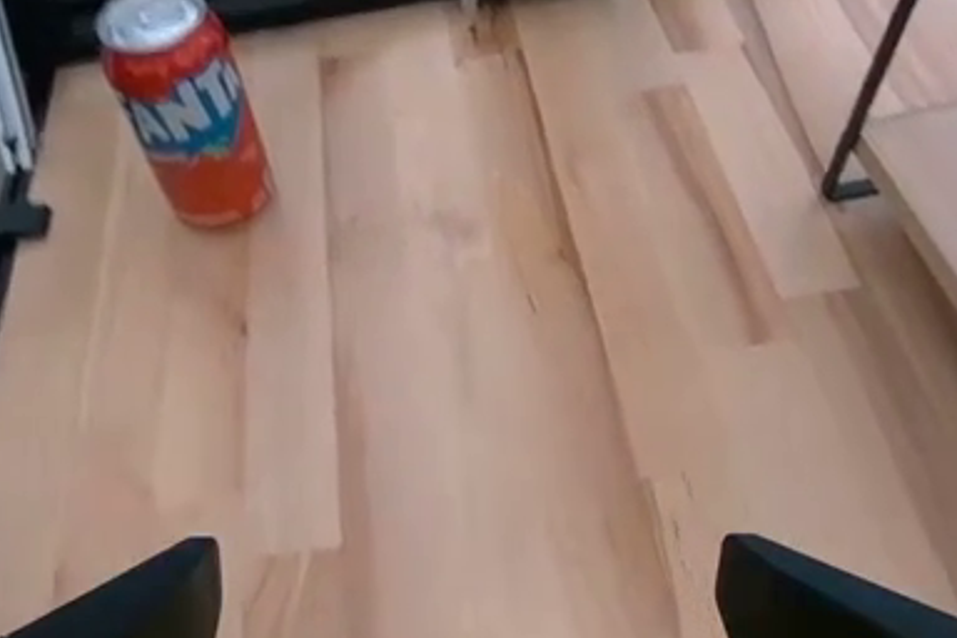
How far ahead of your fingertips is the can at (173, 76), counting only the way the gripper faces? Reply in plain English.

The can at (173, 76): 334mm.

In the wrist cam view, is the can at (173, 76) up or down from where the gripper points, and by how much? Reply in plain English.

That's 78mm up, gripper frame.

Is the target, the can at (173, 76), left or right of where the fingers are? Reply in plain English.

Left, as far as I can tell.

